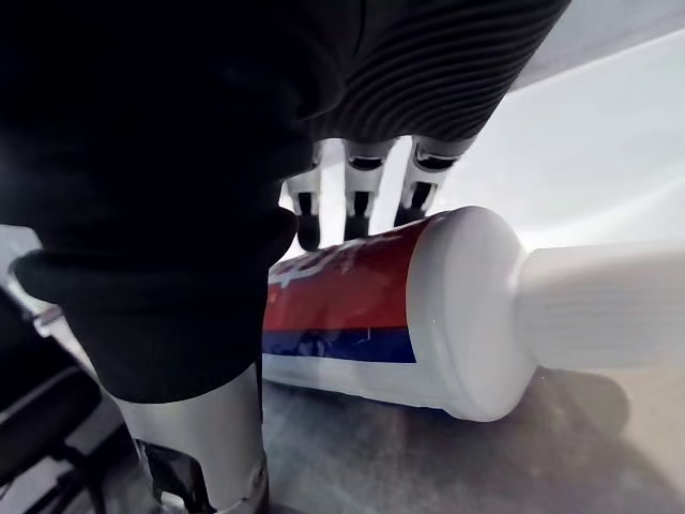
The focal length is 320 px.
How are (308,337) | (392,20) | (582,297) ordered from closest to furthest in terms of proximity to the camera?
(392,20)
(582,297)
(308,337)

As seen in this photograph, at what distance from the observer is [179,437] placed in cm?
7.6

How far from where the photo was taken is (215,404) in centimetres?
7.6

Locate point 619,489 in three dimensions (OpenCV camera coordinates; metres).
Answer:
(0.066, 0.052, 0.074)

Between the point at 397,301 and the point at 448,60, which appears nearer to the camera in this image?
the point at 448,60

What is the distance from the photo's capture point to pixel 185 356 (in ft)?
0.217

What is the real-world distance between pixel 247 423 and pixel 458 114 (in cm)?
10.0

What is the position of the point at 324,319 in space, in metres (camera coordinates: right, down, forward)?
(-0.004, 0.018, 0.115)

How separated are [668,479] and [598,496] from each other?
2.2cm

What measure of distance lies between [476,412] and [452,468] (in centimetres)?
4.4

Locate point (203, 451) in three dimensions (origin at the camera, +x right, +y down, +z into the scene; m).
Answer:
(-0.032, 0.045, 0.080)

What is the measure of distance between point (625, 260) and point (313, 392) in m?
0.129

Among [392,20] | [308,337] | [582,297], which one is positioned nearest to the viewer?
[392,20]

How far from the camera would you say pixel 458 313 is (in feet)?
0.282

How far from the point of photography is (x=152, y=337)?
0.204 feet

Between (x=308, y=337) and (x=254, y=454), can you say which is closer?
(x=254, y=454)

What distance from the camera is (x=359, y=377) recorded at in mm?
106

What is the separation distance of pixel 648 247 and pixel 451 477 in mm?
93

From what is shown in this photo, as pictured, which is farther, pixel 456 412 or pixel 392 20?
pixel 456 412

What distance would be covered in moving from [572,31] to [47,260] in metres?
0.495

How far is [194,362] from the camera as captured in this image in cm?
6.8

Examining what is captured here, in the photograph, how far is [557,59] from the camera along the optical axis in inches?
14.22

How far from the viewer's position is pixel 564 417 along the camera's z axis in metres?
0.095
